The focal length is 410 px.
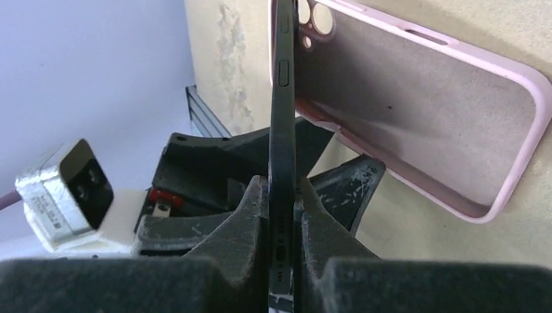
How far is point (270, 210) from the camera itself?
0.111 m

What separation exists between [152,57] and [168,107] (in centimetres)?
9.6

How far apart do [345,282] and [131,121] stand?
2.386 ft

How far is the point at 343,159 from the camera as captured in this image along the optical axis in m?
0.292

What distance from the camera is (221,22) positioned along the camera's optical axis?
46.9 centimetres

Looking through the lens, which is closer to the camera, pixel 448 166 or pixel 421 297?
pixel 421 297

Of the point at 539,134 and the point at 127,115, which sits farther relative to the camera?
the point at 127,115

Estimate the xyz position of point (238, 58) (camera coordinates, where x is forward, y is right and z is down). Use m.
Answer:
(0.446, -0.041, -0.109)

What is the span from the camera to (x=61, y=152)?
210mm

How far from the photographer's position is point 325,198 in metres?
0.199

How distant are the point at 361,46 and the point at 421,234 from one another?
113 millimetres

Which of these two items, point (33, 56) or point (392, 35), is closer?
point (392, 35)

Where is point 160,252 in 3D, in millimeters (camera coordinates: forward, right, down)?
(182, -51, 43)

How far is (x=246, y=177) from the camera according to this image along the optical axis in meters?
0.287

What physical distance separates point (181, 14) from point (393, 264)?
2.243ft

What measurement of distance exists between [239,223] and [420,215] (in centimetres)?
15.9

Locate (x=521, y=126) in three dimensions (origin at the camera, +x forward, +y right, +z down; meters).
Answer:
(0.154, 0.096, -0.012)

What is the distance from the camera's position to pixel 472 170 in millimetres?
182

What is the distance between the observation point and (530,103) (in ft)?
0.484

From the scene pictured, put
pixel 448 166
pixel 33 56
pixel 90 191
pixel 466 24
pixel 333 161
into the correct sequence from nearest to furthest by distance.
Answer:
pixel 466 24, pixel 448 166, pixel 90 191, pixel 333 161, pixel 33 56

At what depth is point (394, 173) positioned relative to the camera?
0.724ft

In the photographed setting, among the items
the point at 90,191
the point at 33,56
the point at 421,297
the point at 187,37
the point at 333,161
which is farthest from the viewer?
the point at 187,37

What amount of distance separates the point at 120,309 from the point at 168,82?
70.7 cm
